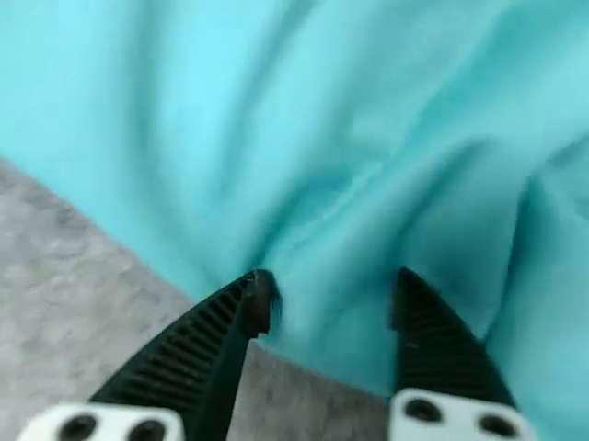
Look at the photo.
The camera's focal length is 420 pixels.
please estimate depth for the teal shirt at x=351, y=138 4.8 inches.
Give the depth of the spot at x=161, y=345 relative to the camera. 3.8 inches.
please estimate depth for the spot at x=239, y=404 5.4 inches.
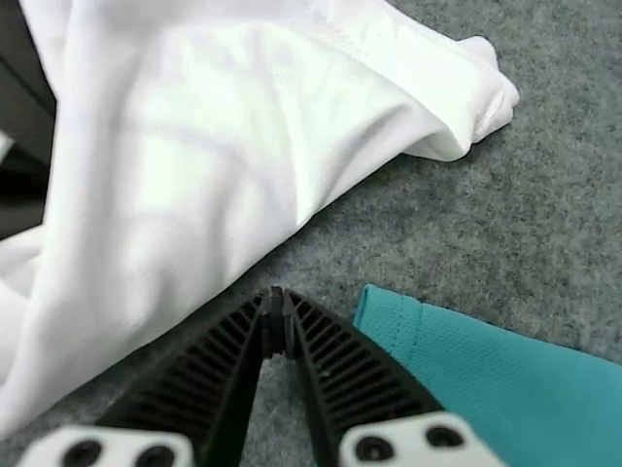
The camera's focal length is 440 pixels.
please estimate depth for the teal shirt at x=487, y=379 5.9 inches.
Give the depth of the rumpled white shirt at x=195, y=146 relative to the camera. 4.8 inches.
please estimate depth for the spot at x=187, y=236 4.7 inches.
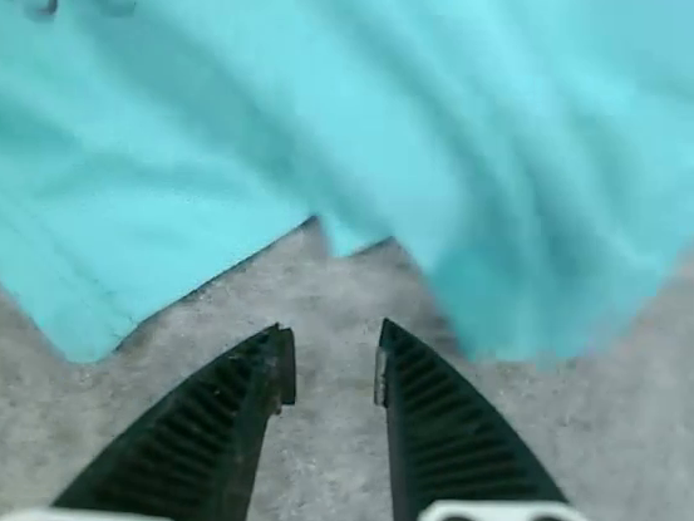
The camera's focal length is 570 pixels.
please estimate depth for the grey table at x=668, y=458 8.2 inches.
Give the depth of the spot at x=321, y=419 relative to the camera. 7.2 inches.
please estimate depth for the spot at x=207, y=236 6.1 inches.
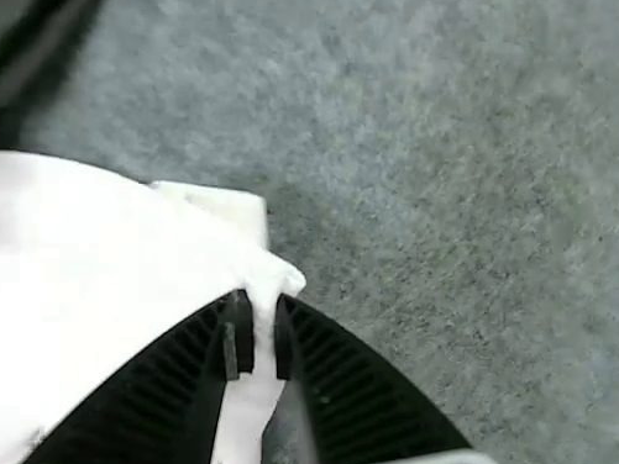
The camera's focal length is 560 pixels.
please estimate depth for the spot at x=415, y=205 6.8 inches.
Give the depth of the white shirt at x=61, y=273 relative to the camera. 5.5 inches.
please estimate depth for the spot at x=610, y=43 7.4 inches.
